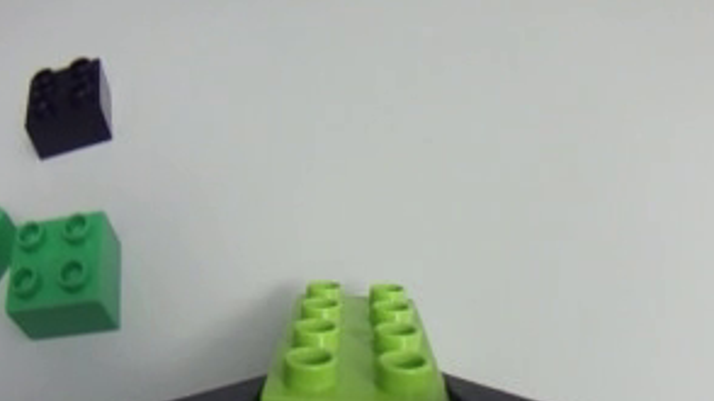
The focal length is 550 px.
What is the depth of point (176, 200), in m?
0.183
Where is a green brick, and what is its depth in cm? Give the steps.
Pixel: (353, 399)
Edges: (266, 385), (445, 392)
Span in pixels = sqrt((445 - 266)**2 + (392 - 385)**2) = 179 px
Real span ~ 3.2 cm
Depth = focal length * real span / span in pixels = 550 * 3.2 / 179 = 9.8 cm
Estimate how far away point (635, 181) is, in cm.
20.3
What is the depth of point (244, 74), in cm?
22.1
